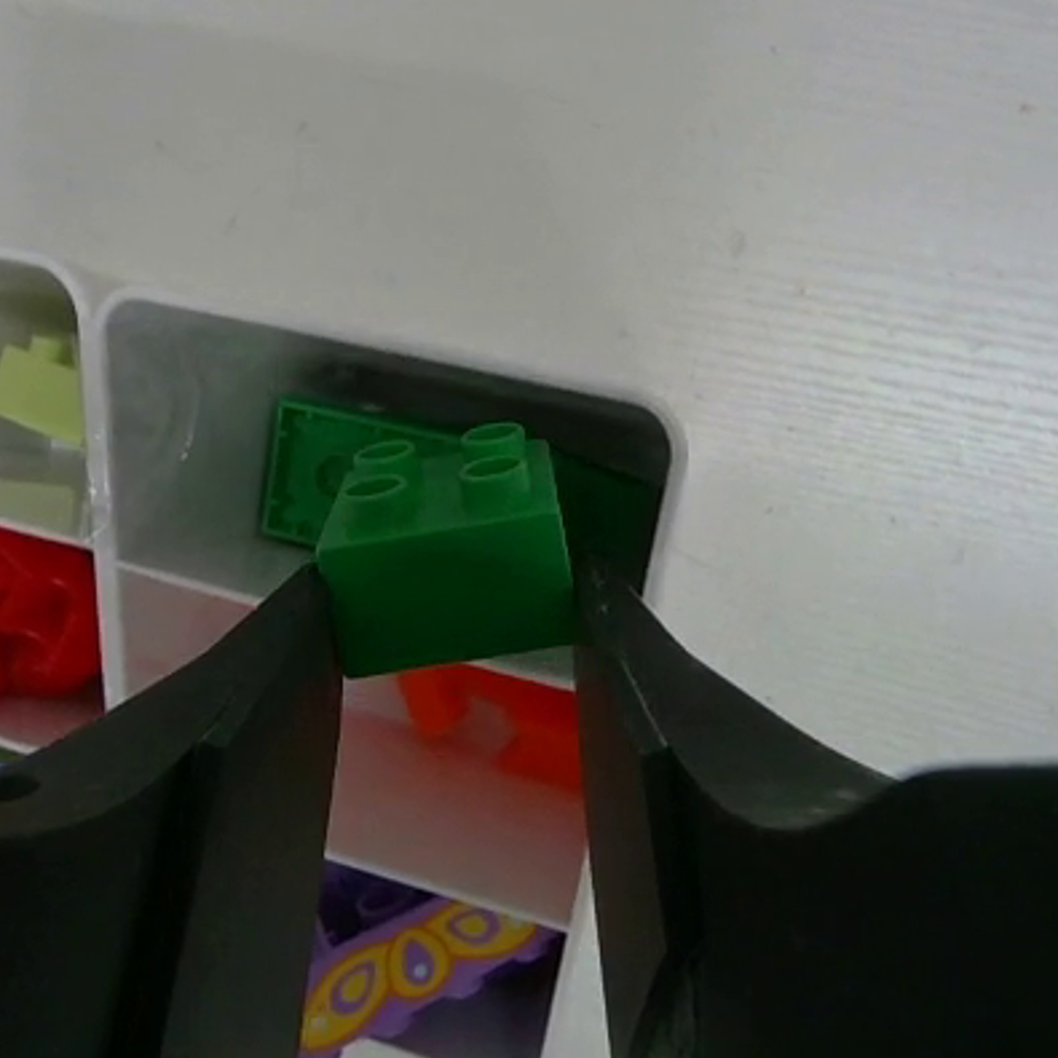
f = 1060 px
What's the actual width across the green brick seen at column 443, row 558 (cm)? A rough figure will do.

about 3 centimeters

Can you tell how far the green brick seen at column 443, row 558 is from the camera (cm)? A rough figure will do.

about 13 centimeters

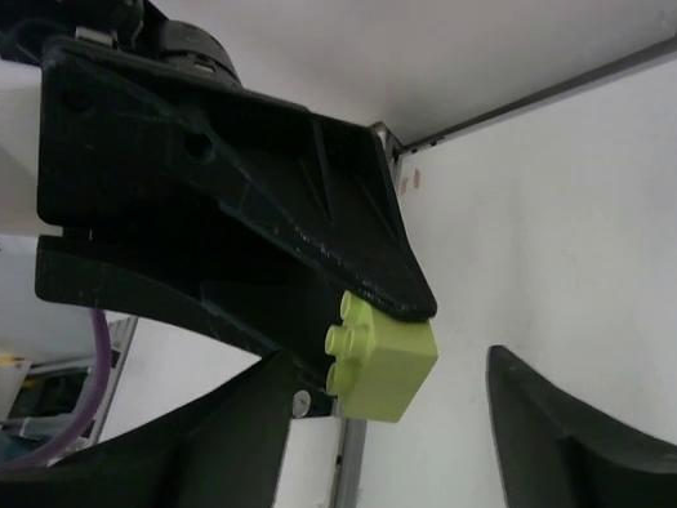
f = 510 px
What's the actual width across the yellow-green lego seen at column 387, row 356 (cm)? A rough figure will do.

about 3 centimeters

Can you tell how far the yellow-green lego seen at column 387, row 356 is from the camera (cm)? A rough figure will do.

about 14 centimeters

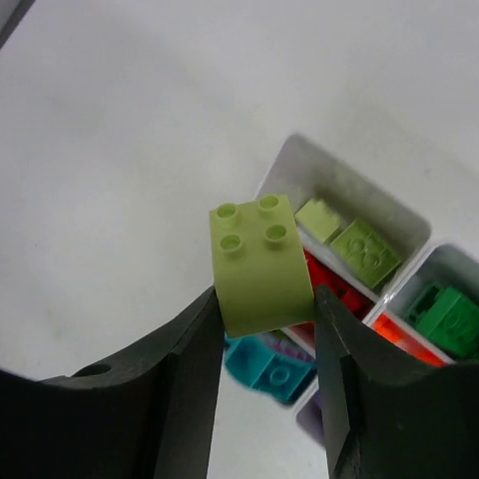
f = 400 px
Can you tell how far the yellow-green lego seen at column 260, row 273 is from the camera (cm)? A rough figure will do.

about 13 centimeters

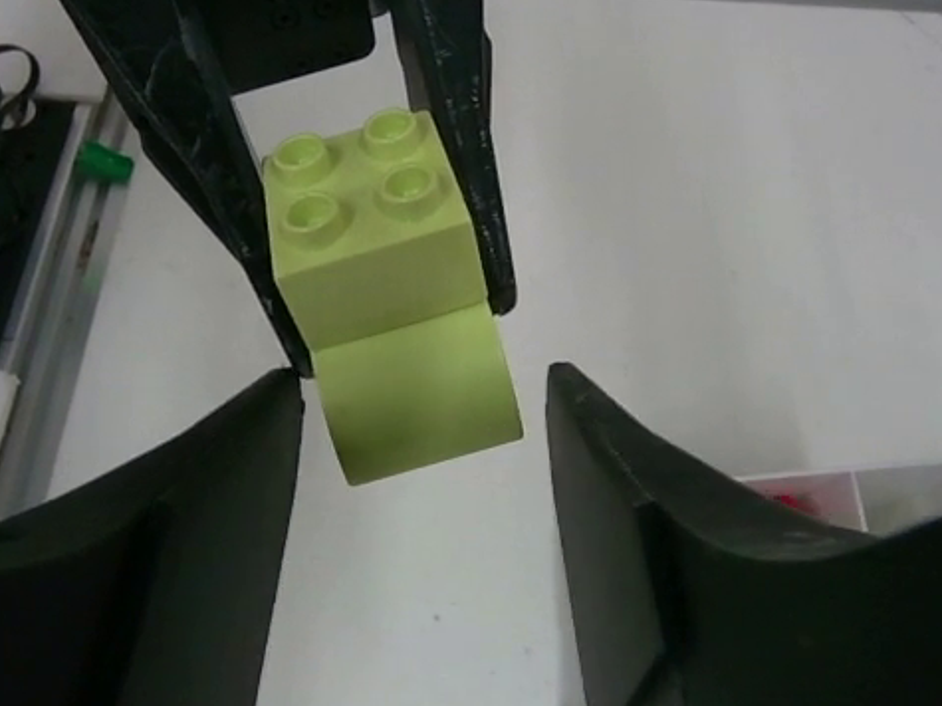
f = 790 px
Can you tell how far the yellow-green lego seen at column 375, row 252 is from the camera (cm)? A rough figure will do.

about 12 centimeters

